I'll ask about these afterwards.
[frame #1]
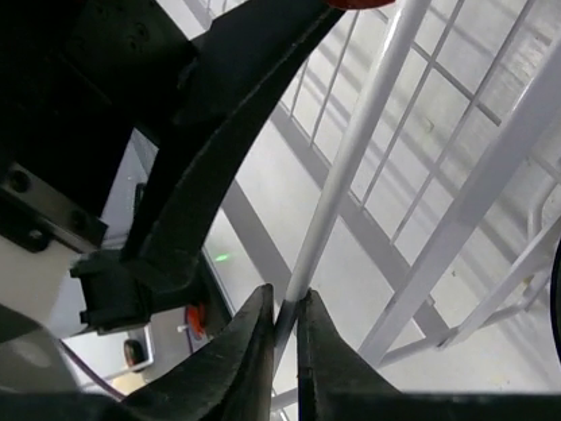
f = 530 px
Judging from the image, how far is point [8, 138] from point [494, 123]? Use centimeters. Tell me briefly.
It's about 19.4 cm.
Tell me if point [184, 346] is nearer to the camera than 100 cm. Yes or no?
Yes.
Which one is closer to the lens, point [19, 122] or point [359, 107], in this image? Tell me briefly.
Point [359, 107] is in front.
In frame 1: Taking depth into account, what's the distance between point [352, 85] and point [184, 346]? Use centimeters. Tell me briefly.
53.6 cm or so.
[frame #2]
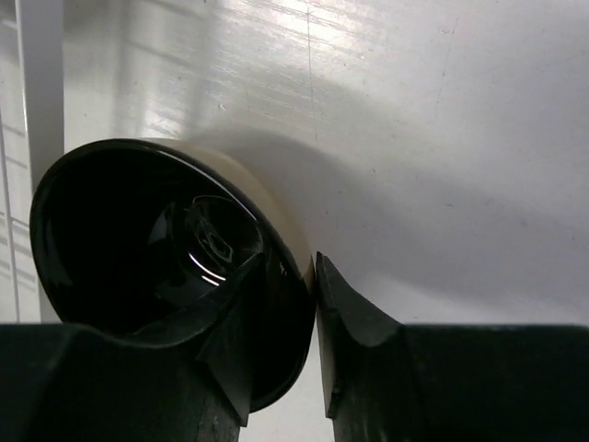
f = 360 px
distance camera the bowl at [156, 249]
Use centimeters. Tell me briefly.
Its depth is about 16.9 cm.
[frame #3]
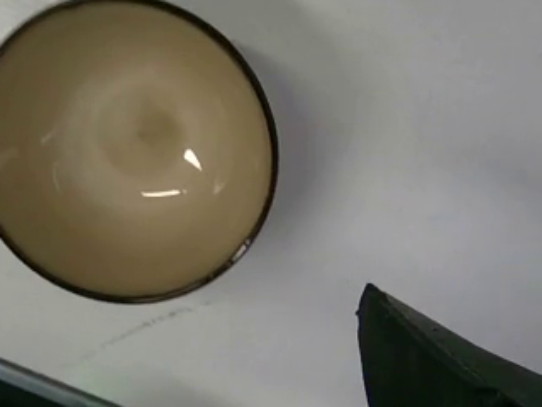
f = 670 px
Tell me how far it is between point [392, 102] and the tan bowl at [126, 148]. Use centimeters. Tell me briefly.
Approximately 13.0 cm.
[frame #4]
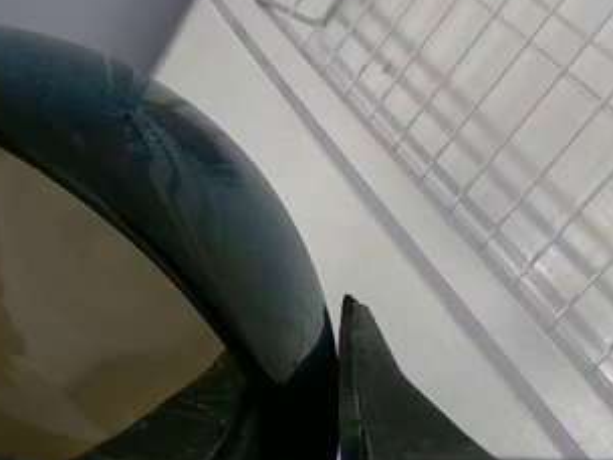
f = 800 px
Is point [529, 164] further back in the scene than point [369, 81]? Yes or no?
No.
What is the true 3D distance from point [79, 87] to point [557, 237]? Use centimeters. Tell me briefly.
Roughly 31.6 cm in a straight line.
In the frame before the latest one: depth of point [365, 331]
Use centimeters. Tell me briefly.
It's roughly 14.4 cm from the lens.
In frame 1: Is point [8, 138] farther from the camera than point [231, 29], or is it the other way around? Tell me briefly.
Point [231, 29] is deeper.
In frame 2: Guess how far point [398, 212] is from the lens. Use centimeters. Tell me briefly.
Depth: 15.2 cm.
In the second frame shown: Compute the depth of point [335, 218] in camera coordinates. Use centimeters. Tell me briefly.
About 16.1 cm.
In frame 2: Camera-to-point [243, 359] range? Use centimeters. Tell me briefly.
Depth: 10.0 cm.
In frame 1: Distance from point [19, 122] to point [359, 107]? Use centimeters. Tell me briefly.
Looks like 9.4 cm.
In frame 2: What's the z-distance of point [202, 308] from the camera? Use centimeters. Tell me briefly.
9.0 cm from the camera.
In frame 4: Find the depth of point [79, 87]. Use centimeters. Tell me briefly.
Approximately 11.6 cm.
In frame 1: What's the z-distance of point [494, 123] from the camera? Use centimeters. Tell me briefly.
Approximately 23.6 cm.
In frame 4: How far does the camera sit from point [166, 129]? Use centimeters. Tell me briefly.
Estimated at 12.1 cm.
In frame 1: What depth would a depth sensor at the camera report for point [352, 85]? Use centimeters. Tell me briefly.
Its depth is about 32.6 cm.
